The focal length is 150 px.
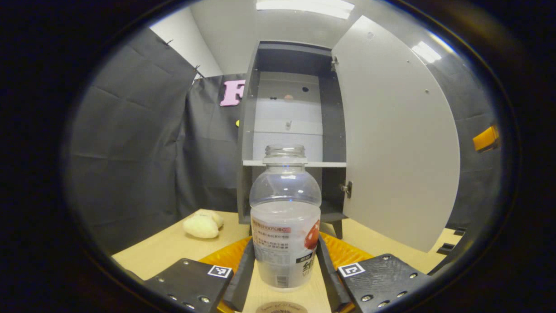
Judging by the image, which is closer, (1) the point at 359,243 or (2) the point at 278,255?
(2) the point at 278,255

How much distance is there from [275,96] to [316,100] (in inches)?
9.66

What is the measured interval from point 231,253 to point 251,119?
57.9cm

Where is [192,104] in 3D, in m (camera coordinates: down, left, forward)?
(-0.551, 0.786, 1.090)

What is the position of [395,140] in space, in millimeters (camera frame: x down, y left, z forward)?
(-43, -269, 250)

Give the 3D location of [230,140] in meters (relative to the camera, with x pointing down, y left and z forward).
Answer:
(-0.136, 0.360, 1.061)

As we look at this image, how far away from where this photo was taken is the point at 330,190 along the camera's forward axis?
606 millimetres

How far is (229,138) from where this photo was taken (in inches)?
41.91

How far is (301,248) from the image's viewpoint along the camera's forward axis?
94 mm

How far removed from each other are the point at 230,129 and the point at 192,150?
0.35 metres

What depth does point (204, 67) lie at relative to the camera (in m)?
1.75

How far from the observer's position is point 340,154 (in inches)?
21.28

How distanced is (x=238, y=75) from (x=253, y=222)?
1.60 metres

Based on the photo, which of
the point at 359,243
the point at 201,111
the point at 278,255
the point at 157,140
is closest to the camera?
the point at 278,255

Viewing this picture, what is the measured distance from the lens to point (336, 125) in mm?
577

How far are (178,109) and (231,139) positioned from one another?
619 mm

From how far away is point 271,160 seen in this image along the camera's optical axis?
0.12 m

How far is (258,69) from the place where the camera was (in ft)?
2.07

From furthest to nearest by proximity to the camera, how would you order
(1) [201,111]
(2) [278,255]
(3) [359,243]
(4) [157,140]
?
(1) [201,111]
(4) [157,140]
(3) [359,243]
(2) [278,255]

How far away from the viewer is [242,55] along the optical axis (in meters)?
2.04

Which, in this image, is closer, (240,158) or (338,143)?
(240,158)

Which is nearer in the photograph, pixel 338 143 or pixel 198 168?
pixel 338 143

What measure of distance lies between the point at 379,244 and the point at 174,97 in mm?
1707
